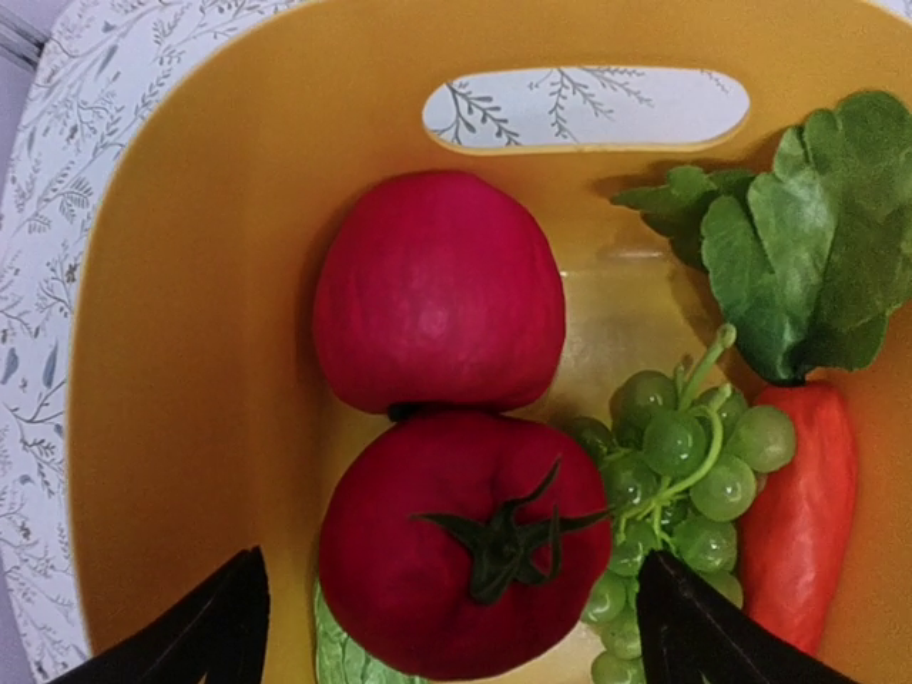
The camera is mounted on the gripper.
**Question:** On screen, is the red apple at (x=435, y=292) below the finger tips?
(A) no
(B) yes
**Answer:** (A) no

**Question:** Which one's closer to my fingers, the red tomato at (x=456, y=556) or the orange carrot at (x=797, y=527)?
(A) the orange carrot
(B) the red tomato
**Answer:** (B) the red tomato

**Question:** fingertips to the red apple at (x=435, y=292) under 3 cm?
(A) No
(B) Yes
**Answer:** (A) No

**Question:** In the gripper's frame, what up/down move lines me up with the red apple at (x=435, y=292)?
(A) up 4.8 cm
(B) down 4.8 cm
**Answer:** (A) up 4.8 cm

